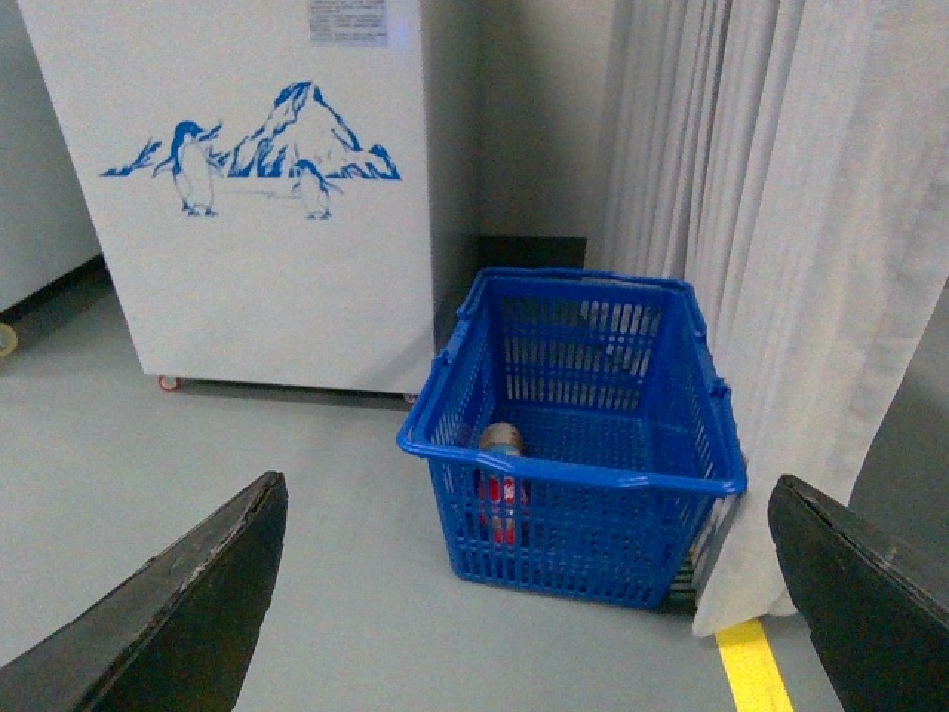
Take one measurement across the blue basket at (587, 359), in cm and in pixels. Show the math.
Physical span ≈ 32.7 cm
Opposite edges: (409, 415), (739, 453)
Span in pixels = √((739 - 409)² + (453 - 415)²) = 332 px
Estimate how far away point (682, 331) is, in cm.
78.6
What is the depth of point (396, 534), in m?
0.78
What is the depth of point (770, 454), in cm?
51.7
